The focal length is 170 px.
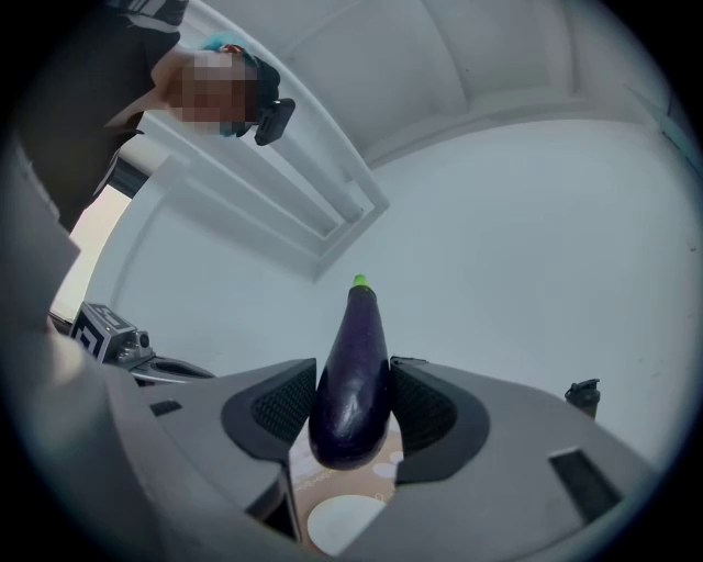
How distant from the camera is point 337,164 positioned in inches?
52.30

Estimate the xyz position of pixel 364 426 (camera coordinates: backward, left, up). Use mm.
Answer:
(-76, -6, -84)

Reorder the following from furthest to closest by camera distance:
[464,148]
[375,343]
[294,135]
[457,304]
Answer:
[464,148] → [294,135] → [457,304] → [375,343]

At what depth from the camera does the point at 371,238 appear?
94.7 cm

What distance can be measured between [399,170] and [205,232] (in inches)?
48.79

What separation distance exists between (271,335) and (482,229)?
3.701 feet

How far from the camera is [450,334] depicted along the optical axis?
0.538m

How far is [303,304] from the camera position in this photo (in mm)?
1007

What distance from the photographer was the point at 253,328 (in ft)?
2.403

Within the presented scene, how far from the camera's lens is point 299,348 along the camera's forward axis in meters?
0.915

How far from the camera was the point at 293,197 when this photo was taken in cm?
98.5

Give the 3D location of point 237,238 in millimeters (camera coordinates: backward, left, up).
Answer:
(-741, 591, 212)

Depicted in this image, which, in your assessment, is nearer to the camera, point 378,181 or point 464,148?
point 464,148

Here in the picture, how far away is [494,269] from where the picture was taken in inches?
20.29

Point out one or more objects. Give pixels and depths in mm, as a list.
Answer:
- eggplant (355, 378): 95 mm

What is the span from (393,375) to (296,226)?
1.131 metres

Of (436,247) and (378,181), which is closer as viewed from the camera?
(436,247)

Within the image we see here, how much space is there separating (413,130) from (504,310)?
6.292ft
